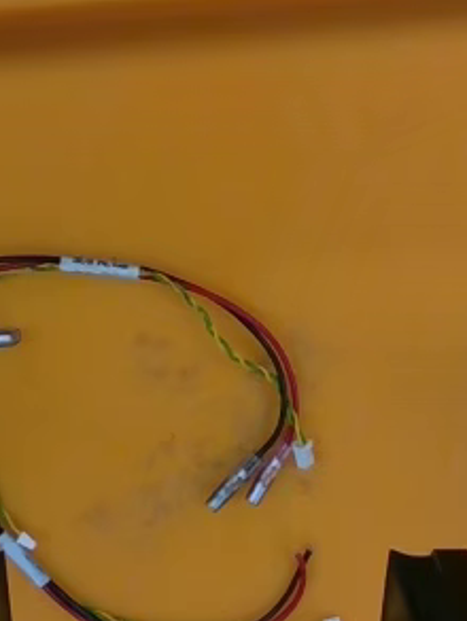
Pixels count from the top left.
| farther one between the spot at 404,179 and the spot at 41,605 | the spot at 41,605 |
| the spot at 132,109/the spot at 402,477 closer to camera | the spot at 132,109 |
| distance camera to the spot at 402,215 | 0.25 m |
| the spot at 277,179 camera depth | 0.25 m |
| d(the spot at 402,477, the spot at 414,119) | 0.12 m |
